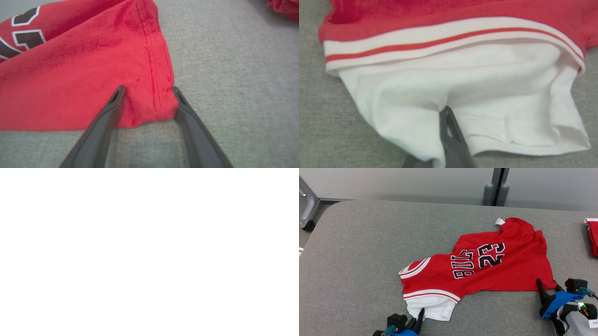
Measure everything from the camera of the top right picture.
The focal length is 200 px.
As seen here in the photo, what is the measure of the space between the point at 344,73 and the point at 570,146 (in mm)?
132

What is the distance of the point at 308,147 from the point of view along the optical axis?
0.083 meters

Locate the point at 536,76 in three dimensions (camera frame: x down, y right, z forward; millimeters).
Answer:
(-4, 53, 119)

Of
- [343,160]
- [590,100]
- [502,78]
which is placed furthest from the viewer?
[590,100]

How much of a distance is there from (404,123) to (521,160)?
0.069m

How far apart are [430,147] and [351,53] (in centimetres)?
6.3

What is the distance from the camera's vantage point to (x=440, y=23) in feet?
0.393

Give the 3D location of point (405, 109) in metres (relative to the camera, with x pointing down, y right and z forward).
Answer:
(0.012, -0.019, 0.088)

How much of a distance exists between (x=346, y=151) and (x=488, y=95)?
77mm

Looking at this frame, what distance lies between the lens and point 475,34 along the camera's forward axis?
4.56 inches

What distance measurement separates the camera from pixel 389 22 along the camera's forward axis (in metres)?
0.115

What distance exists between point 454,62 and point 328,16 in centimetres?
7.5

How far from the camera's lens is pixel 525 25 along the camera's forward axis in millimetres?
122

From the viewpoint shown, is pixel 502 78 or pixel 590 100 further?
pixel 590 100

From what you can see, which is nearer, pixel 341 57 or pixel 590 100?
pixel 341 57

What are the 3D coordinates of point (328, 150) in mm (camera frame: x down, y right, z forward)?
(30, -54, 85)

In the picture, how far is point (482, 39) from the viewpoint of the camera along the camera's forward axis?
0.375 ft

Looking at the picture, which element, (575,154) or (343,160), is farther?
(575,154)

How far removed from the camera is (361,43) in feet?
0.333

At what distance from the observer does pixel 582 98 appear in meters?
0.137

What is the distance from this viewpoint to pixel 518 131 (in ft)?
0.362

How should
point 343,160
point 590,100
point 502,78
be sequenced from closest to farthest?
point 343,160 < point 502,78 < point 590,100

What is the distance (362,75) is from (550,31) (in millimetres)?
114
